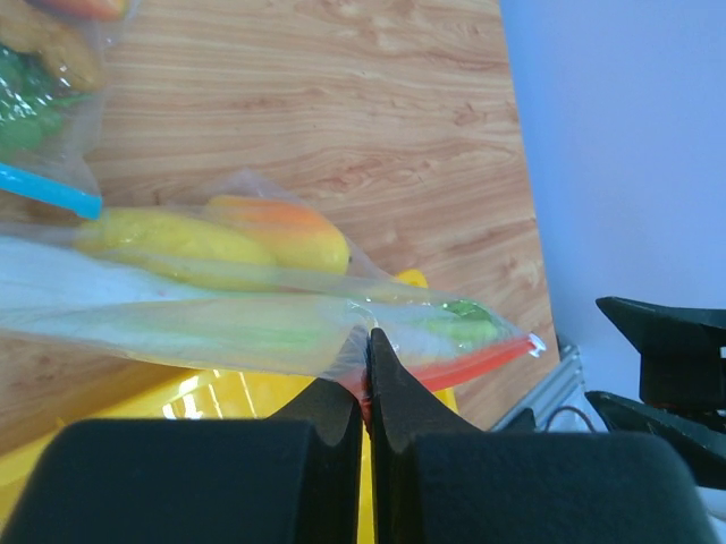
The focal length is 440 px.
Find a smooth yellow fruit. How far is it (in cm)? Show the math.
Pixel: (202, 254)
Endpoints: (88, 221), (272, 273)
Apparent size = √((272 - 88)² + (273 - 221)²) = 191 px
Real size ≈ 11.6 cm
Depth = focal length × real size / apparent size = 440 × 11.6 / 191 = 26.7 cm
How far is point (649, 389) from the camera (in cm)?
31.2
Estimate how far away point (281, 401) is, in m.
0.388
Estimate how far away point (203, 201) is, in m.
0.352
